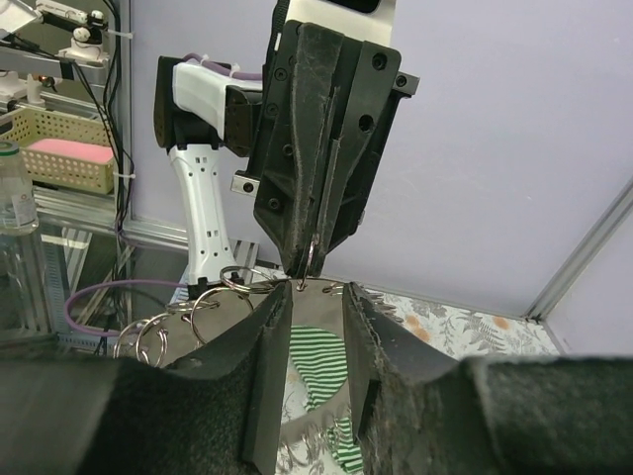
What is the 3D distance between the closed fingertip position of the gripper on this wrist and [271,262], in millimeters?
753

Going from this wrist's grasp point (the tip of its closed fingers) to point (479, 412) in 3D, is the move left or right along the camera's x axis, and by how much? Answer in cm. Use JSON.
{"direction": "right", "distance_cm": 1.8}

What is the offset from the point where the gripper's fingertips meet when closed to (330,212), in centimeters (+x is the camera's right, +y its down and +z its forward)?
(0.5, -3.1, 1.1)

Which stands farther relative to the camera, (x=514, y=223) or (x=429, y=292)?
(x=429, y=292)

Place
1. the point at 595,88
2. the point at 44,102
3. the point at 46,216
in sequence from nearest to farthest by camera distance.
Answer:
the point at 595,88 → the point at 46,216 → the point at 44,102

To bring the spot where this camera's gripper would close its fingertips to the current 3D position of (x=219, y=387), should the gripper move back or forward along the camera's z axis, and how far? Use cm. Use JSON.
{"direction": "back", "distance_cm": 8.9}

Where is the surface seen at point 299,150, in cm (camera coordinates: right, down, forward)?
(-0.9, -4.0, 16.8)

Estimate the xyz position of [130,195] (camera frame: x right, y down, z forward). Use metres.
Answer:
(-0.396, -0.097, 0.803)

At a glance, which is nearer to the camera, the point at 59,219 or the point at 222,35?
the point at 222,35

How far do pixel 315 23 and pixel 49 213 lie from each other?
2.669 feet

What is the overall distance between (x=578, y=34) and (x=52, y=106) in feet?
4.372

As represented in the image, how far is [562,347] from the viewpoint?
0.888 meters

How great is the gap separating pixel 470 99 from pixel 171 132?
523 millimetres

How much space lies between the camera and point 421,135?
2.444 ft

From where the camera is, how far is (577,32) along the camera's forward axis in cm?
64.2

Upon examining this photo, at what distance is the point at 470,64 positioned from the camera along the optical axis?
0.673 meters

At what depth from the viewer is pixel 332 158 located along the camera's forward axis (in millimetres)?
172

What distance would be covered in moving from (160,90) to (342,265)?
0.561 meters

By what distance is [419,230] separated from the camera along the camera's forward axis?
2.838 ft

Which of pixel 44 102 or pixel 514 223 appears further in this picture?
pixel 44 102

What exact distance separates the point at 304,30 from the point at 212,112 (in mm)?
261

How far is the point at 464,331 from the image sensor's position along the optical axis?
2.748ft

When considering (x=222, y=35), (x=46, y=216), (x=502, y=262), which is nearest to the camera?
(x=222, y=35)

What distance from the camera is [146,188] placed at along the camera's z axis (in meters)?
0.809

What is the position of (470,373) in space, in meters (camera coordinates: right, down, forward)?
(0.016, 0.014, 0.040)

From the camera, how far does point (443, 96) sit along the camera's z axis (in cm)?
70.4

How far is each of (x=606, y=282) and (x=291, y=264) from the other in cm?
92.4
